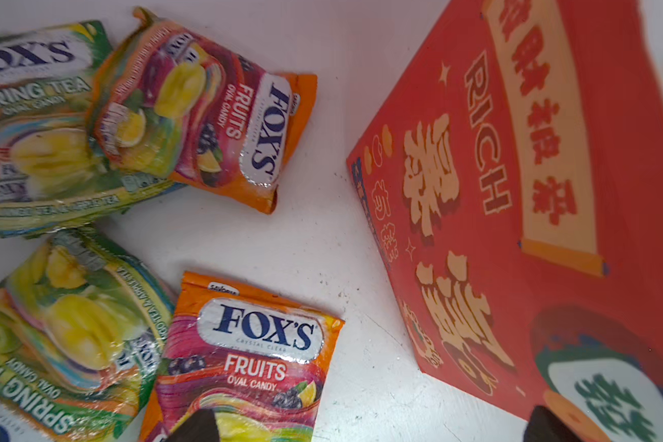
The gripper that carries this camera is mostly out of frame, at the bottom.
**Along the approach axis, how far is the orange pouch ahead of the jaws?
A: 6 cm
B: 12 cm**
B

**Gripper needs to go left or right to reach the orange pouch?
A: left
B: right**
A

